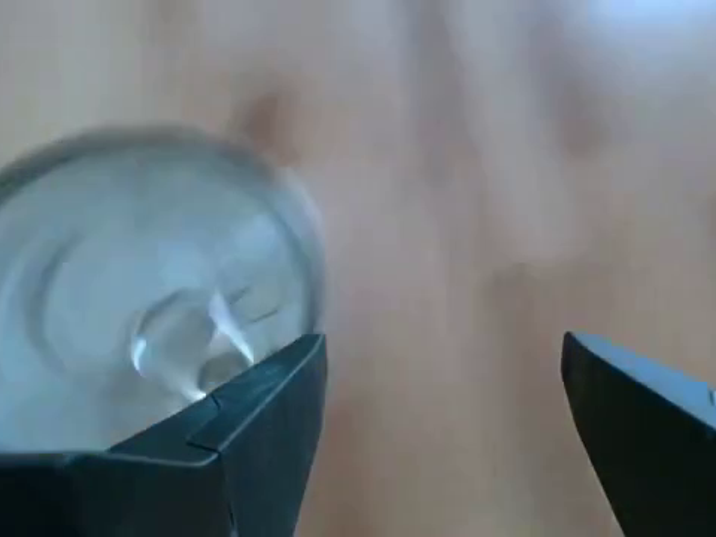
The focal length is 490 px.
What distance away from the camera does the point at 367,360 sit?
15.2 cm

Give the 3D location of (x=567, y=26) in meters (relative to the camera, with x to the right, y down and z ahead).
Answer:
(0.099, -0.114, 0.218)

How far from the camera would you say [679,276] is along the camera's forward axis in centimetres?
17.8

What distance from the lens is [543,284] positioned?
169mm

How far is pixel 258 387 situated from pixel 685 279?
0.580 feet

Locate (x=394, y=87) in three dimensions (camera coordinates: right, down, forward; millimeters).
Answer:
(15, -72, 191)

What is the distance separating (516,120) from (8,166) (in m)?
0.178

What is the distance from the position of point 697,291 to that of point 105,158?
0.720ft

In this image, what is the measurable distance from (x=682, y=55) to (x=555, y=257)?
143mm

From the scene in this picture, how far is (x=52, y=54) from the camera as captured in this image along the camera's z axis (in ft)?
0.573

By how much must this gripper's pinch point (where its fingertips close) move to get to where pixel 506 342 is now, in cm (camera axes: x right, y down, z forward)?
(2.9, 0.6, 5.2)

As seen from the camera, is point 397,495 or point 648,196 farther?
point 648,196

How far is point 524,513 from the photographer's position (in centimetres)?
14.1

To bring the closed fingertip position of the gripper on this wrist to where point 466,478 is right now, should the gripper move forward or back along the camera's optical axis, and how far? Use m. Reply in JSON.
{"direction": "forward", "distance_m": 0.036}

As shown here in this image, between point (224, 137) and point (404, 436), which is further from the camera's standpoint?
point (224, 137)

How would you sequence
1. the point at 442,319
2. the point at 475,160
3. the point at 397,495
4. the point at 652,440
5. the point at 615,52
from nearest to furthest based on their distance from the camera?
the point at 652,440 < the point at 397,495 < the point at 442,319 < the point at 475,160 < the point at 615,52

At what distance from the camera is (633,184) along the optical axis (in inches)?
7.53

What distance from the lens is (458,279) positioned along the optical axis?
165 millimetres

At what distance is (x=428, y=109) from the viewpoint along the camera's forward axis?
0.189 m

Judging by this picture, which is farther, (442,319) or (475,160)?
(475,160)

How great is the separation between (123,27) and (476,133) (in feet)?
0.446

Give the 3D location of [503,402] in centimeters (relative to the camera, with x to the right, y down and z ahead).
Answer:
(4.7, 4.3, 15.2)

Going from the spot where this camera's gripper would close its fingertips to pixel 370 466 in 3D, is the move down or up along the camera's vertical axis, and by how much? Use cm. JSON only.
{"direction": "down", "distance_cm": 3.9}

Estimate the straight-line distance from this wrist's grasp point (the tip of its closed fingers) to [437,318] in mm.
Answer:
52

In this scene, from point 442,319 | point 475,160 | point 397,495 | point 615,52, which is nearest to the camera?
point 397,495

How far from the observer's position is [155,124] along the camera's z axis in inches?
6.72

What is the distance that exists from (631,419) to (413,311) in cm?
8.9
